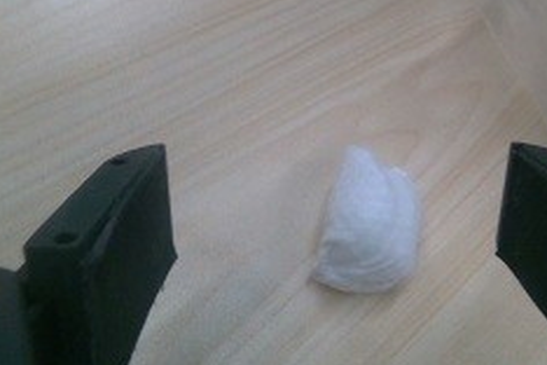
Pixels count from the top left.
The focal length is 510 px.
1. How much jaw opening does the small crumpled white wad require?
around 1.1 inches
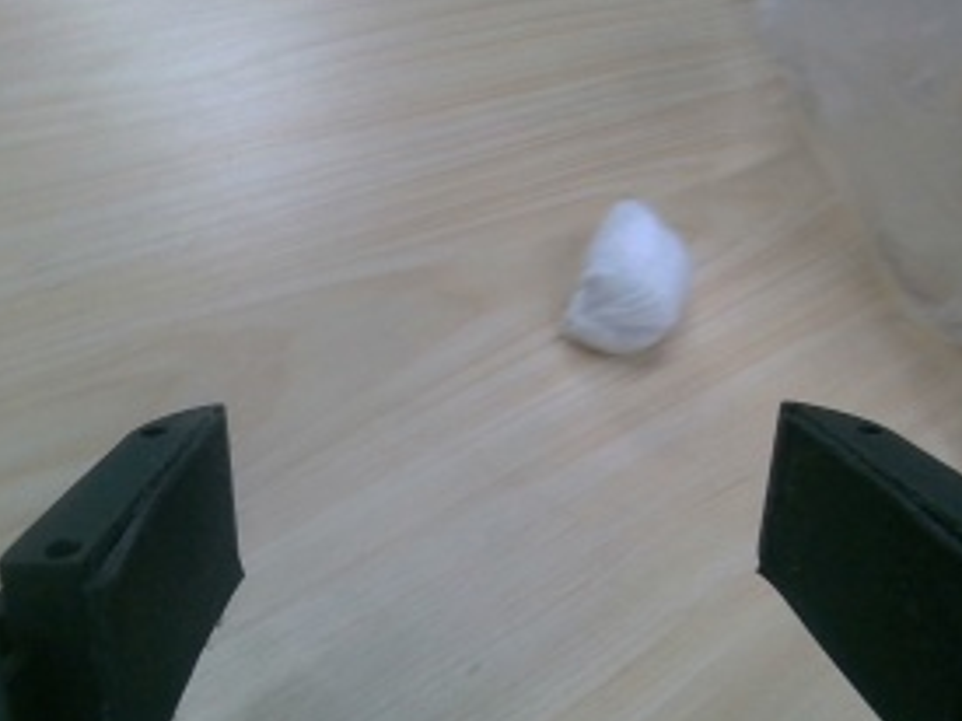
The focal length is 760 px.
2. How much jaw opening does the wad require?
around 1.1 inches
